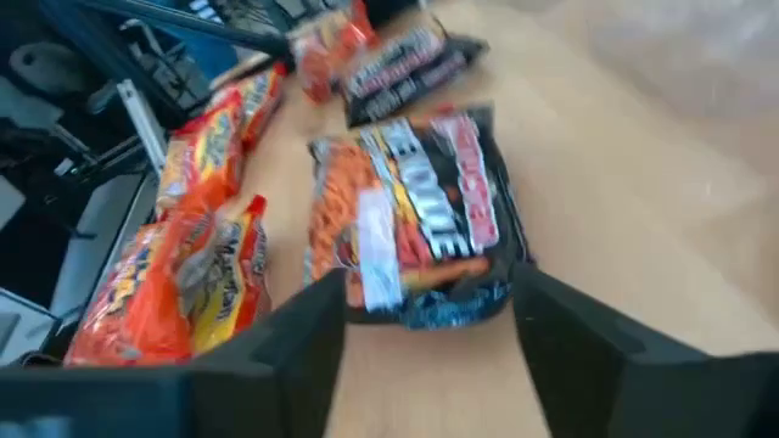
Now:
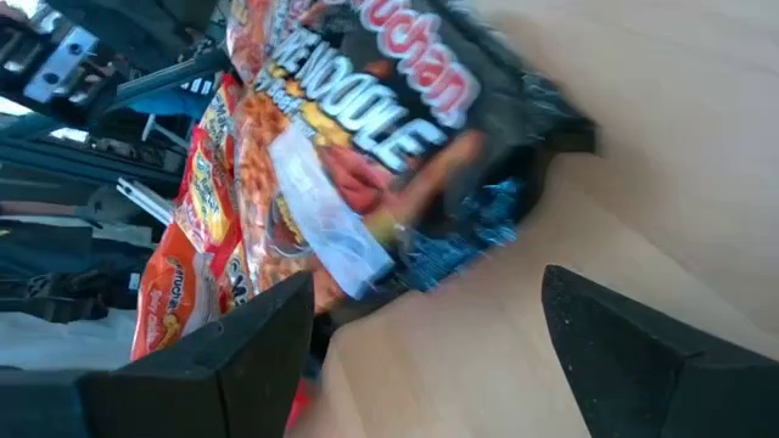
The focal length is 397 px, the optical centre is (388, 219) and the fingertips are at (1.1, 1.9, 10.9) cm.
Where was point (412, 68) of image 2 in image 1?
[473, 206]
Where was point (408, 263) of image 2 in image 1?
[409, 308]
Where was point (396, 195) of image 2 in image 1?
[427, 268]
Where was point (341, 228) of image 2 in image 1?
[384, 267]
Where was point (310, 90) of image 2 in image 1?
[403, 175]
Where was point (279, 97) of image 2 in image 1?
[379, 164]
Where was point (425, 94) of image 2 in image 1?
[470, 224]
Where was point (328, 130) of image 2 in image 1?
[406, 208]
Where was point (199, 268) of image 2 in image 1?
[217, 219]
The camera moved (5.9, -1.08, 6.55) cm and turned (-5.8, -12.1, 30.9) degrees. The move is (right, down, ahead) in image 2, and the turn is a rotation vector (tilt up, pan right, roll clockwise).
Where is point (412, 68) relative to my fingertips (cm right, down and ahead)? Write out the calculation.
Same point in image 1: (473, 206)
Lens distortion: small
With the camera's turn undone = (473, 206) rotated by (5.8, 12.1, -30.9) degrees = (532, 96)
Disparity in x = 532 − 412 = 120 px
Pixels from centre = 532 − 388 = 144 px
Depth = (focal length × move right − pixels from centre × move ahead) ÷ disparity = (397 × 5.9 − 144 × 6.55) ÷ 120 = (2342.3 − 943.2) ÷ 120 = 1399.1 ÷ 120 = 11.7 cm
Right of the camera = (x − centre x) × depth ÷ focal length = (412 − 388) × 11.7 ÷ 397 = 0.7 cm
Down from the camera = (y − centre y) × depth ÷ focal length = (68 − 219) × 11.7 ÷ 397 = -4.5 cm
Offset = (right, down, depth) − fingertips = (0.7, -4.5, 11.7) − (1.1, 1.9, 10.9) = (-0.4, -6.4, 0.8) cm
Would closing now pinch that exact spot? no
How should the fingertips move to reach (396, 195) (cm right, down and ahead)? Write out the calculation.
Same point in image 1: (427, 268)
Lens distortion: small
With the camera's turn undone = (427, 268) rotated by (5.8, 12.1, -30.9) degrees = (520, 180)
Disparity in x = 520 − 396 = 124 px
Pixels from centre = 520 − 388 = 132 px
Depth = (focal length × move right − pixels from centre × move ahead) ÷ disparity = (397 × 5.9 − 132 × 6.55) ÷ 124 = (2342.3 − 864.6) ÷ 124 = 1477.7 ÷ 124 = 11.9 cm
Right of the camera = (x − centre x) × depth ÷ focal length = (396 − 388) × 11.9 ÷ 397 = 0.2 cm
Down from the camera = (y − centre y) × depth ÷ focal length = (195 − 219) × 11.9 ÷ 397 = -0.7 cm
Offset = (right, down, depth) − fingertips = (0.2, -0.7, 11.9) − (1.1, 1.9, 10.9) = (-0.9, -2.6, 1.0) cm
Would closing now pinch that exact spot? no
